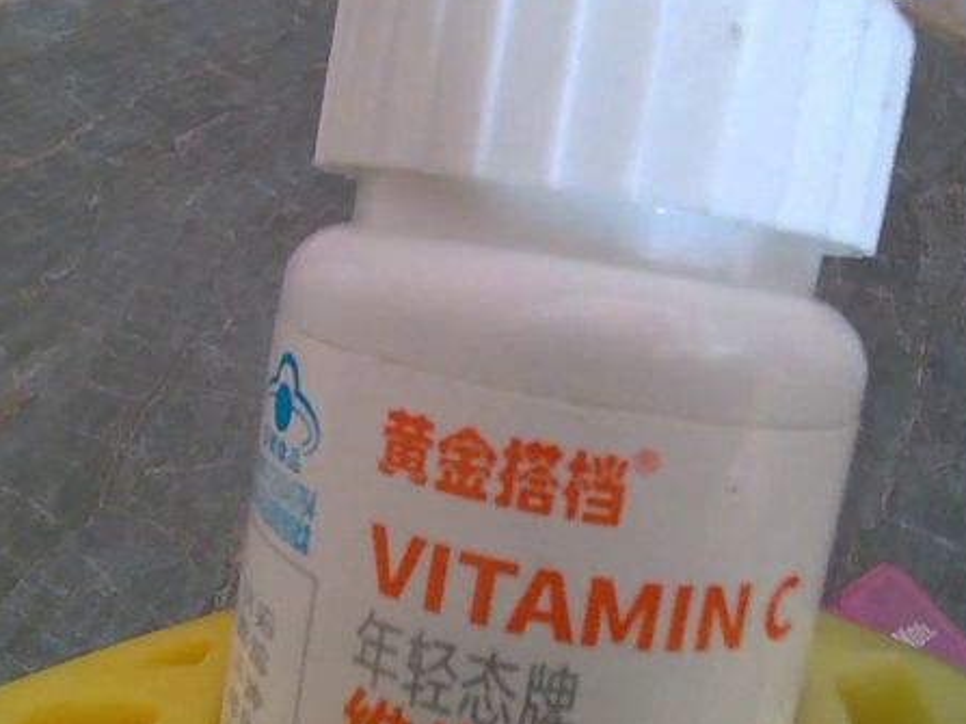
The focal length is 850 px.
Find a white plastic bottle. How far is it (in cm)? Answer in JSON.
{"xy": [562, 394], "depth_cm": 5.0}
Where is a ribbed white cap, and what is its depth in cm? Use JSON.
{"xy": [645, 59], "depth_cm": 4.9}
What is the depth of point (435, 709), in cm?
5.2
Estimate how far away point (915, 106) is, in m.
0.502
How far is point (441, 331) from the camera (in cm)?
5.2
